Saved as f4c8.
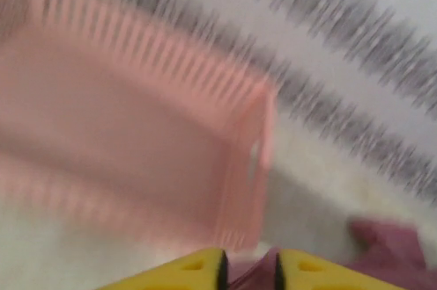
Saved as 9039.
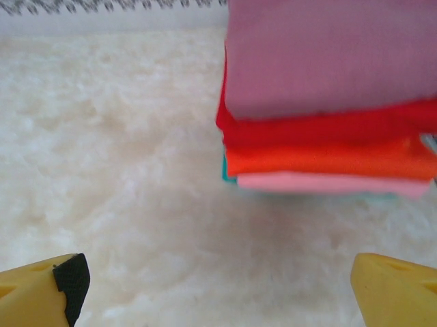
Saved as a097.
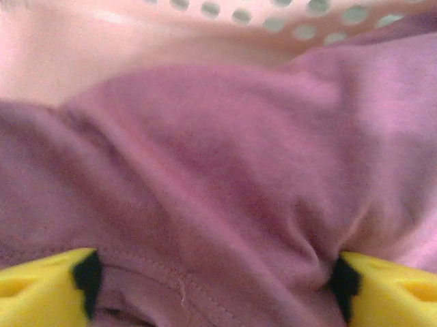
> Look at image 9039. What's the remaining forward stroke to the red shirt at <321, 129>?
0.122 m
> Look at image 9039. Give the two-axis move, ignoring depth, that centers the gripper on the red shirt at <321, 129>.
0.076 m to the right, 0.010 m up
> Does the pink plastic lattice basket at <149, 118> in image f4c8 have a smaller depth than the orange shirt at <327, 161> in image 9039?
no
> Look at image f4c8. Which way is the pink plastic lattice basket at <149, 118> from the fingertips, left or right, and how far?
0.134 m to the left
